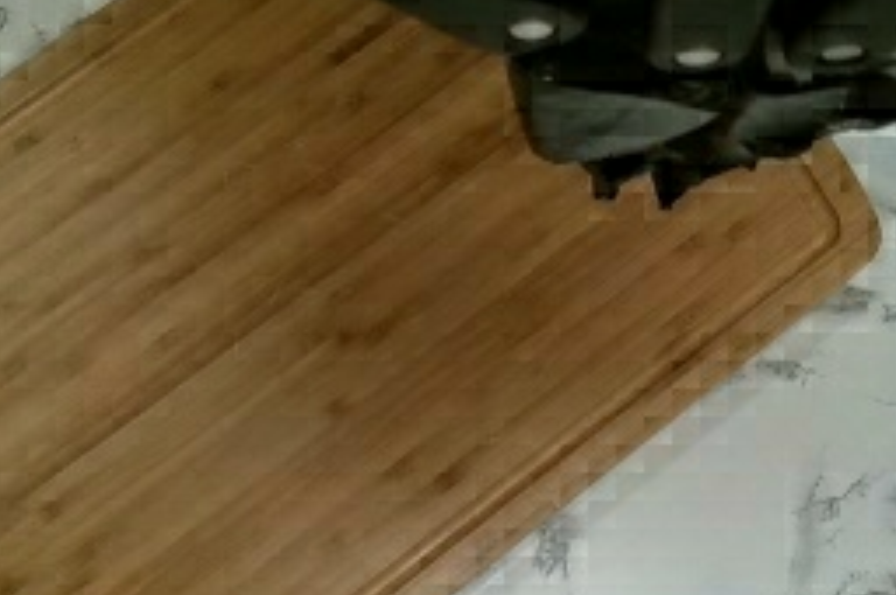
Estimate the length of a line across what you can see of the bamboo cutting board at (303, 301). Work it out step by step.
Physical size ≈ 29.3 cm
Endpoints: (84, 26), (503, 551)
Apparent size = sqrt((503 - 84)^2 + (551 - 26)^2) = 672 px
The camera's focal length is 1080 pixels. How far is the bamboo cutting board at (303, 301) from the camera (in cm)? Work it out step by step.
Depth = focal length * physical size / apparent size = 1080 * 29.3 / 672 = 47.1 cm
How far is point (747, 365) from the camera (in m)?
0.45
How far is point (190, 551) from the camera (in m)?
0.43
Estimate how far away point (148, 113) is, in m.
0.47
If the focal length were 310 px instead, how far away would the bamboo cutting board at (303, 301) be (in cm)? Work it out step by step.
Depth = focal length * physical size / apparent size = 310 * 29.3 / 672 = 13.5 cm
